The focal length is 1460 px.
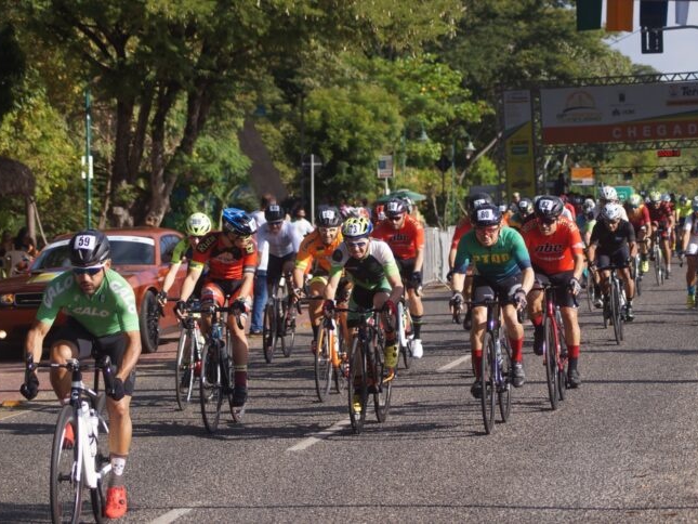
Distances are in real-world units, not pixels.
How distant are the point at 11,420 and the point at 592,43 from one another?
58259 mm

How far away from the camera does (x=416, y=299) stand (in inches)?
659

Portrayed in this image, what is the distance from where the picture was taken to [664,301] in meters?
25.2

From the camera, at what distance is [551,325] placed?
12.7 metres

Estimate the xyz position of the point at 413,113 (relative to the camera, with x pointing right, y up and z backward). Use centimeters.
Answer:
(294, 673, -6591)

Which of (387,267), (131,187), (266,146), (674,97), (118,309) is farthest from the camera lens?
(266,146)

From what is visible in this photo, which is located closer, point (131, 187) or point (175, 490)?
point (175, 490)

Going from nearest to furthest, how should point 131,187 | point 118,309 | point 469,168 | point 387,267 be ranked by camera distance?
point 118,309 < point 387,267 < point 131,187 < point 469,168

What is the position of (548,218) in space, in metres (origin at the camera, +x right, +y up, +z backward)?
(1.89, 0.42, -13.81)

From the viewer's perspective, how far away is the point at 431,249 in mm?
33796

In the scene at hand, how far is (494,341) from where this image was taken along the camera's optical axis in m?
11.5

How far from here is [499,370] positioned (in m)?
11.5

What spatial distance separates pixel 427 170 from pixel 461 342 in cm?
5145

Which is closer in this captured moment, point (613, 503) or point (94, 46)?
point (613, 503)

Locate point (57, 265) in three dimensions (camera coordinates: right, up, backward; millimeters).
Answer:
(-3852, -50, -19318)

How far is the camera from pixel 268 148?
63.1 m

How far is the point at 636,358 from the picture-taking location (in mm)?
16533

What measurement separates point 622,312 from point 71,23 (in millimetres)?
12862

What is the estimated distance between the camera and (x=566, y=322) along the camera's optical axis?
43.9 feet

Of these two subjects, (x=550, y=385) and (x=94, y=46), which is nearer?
(x=550, y=385)

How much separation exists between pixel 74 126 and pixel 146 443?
3262 centimetres

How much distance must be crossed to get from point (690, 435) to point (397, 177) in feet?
170

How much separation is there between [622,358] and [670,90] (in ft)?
111
